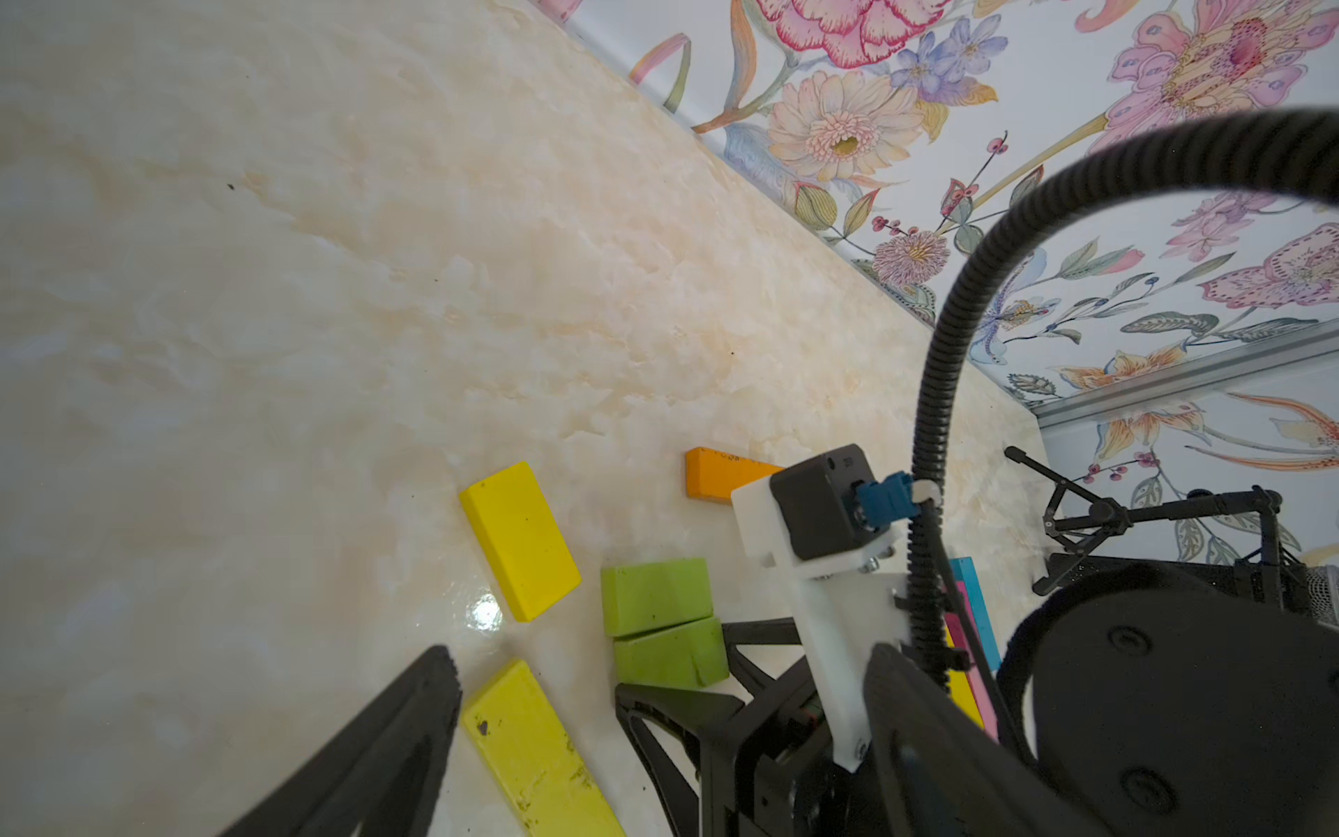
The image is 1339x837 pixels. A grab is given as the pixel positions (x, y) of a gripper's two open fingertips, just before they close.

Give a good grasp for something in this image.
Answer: [[463, 574], [563, 513]]

